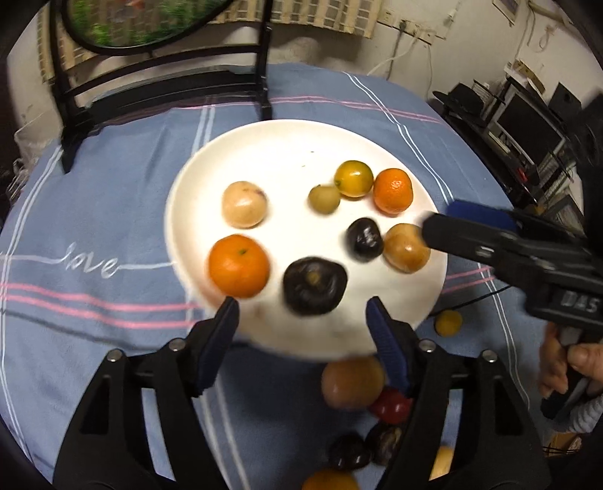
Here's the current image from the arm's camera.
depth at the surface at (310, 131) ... 260 millimeters
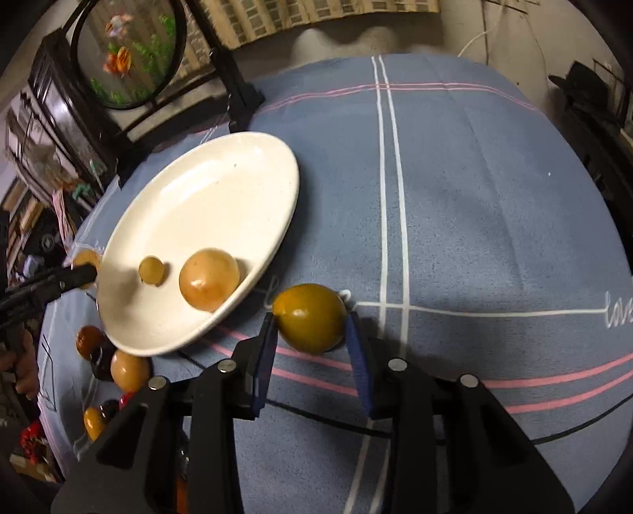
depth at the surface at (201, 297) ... 147 millimeters
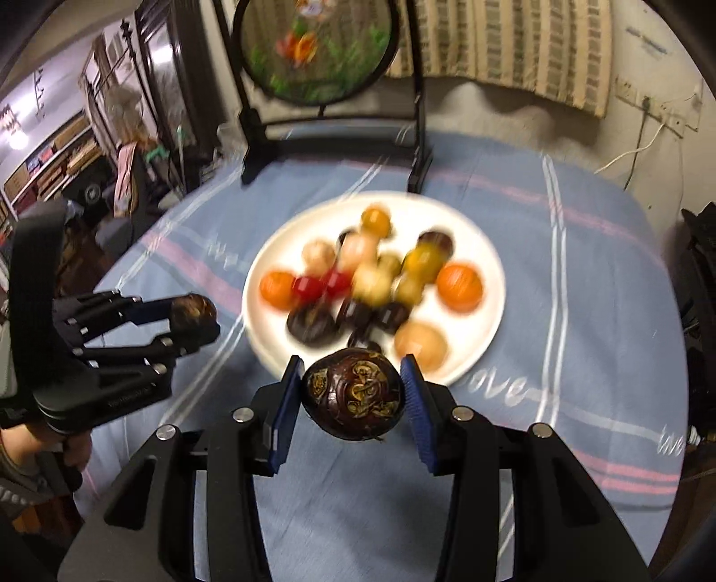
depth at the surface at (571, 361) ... 189 millimeters
